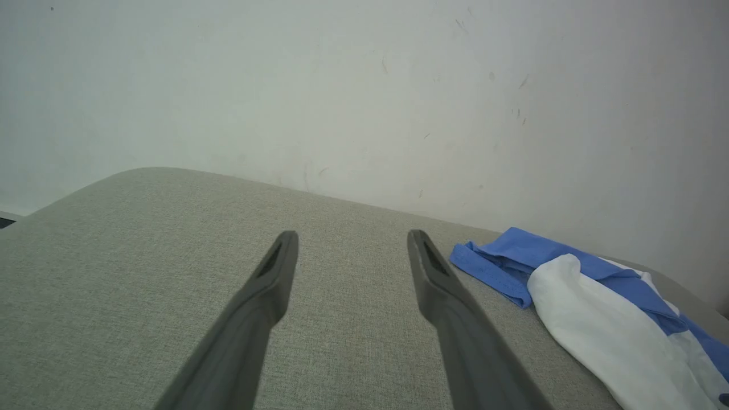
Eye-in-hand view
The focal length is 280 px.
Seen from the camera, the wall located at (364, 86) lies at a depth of 0.533 metres.
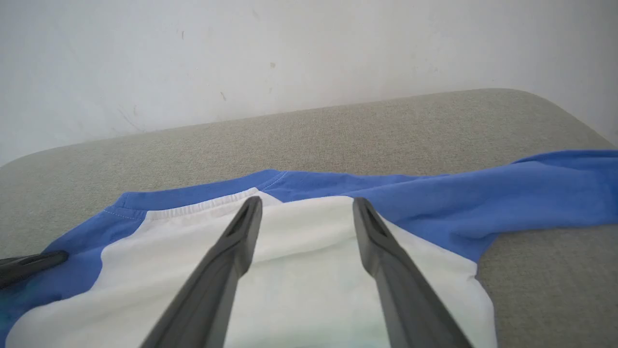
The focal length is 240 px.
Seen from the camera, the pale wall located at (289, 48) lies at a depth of 0.433 metres.
